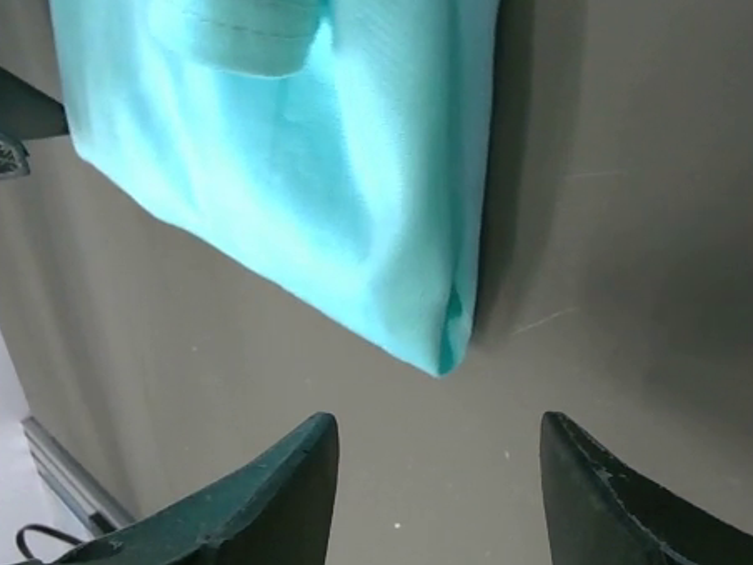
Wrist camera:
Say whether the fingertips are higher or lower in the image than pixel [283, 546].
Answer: Higher.
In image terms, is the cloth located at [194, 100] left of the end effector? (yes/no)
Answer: Yes.
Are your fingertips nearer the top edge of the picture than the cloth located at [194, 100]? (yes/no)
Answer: No.
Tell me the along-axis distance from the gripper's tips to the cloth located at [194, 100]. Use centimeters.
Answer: 9.3 cm.
